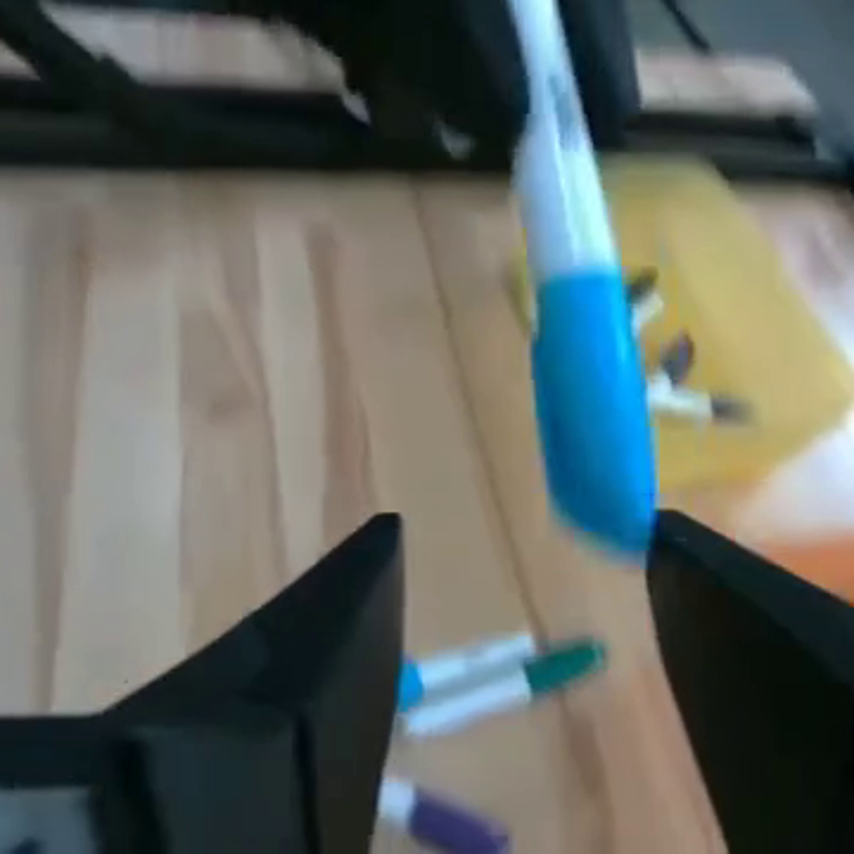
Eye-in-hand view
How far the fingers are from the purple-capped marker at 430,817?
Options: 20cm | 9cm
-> 20cm
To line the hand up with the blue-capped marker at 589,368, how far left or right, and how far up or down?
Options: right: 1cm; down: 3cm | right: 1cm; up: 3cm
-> right: 1cm; up: 3cm
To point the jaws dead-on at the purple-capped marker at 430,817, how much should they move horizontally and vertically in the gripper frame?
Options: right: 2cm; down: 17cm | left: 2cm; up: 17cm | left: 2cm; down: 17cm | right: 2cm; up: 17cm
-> left: 2cm; down: 17cm
